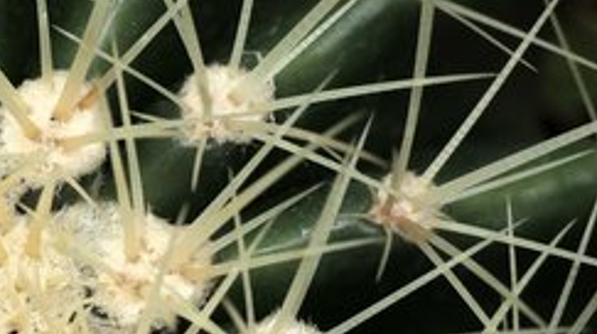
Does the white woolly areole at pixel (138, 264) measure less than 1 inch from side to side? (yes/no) yes
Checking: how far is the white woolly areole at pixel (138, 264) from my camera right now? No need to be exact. about 10 inches
